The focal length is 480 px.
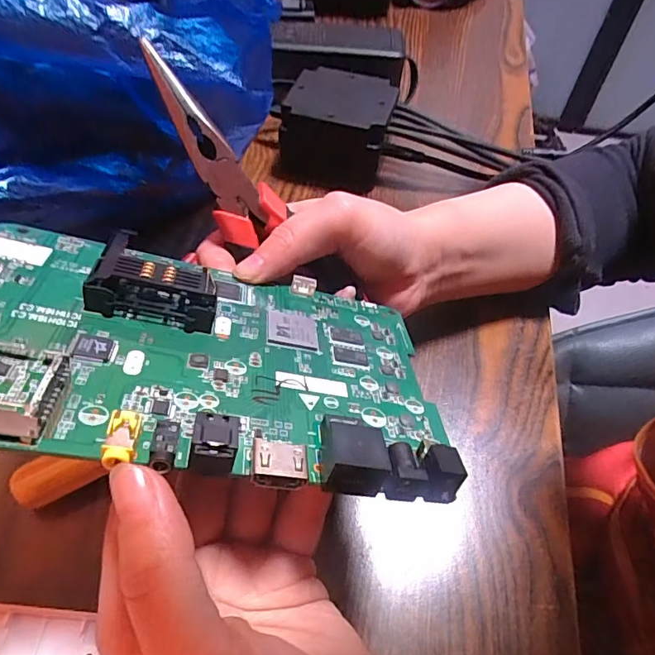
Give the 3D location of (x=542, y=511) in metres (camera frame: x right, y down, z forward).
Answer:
(0.106, 0.092, 0.230)

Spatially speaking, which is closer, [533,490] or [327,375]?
[327,375]

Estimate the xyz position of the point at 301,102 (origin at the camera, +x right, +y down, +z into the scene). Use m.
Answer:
(-0.018, -0.154, 0.360)

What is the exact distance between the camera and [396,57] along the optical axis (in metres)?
0.419

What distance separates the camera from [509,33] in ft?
1.906

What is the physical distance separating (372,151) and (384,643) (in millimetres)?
310

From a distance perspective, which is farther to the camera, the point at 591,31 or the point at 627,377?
the point at 591,31

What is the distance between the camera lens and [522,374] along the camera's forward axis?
0.928 ft

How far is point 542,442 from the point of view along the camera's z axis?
25.4 cm

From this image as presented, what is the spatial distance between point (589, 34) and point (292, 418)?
1.668m

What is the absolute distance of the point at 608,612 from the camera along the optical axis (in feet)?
1.053

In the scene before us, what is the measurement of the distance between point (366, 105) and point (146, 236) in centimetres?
18.2

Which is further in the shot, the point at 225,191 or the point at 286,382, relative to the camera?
the point at 225,191

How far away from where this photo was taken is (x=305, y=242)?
0.206m

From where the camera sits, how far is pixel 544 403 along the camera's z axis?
26.9 cm

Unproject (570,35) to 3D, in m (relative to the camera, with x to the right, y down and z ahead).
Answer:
(0.648, -0.762, 1.382)

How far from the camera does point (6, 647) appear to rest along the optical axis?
157 mm

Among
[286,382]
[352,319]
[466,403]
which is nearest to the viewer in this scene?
[286,382]

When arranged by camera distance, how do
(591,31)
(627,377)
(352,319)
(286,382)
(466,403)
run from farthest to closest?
(591,31), (627,377), (466,403), (352,319), (286,382)

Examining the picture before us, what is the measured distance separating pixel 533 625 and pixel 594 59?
66.86 inches

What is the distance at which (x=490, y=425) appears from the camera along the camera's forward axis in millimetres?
260

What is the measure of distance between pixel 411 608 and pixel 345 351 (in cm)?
11.8
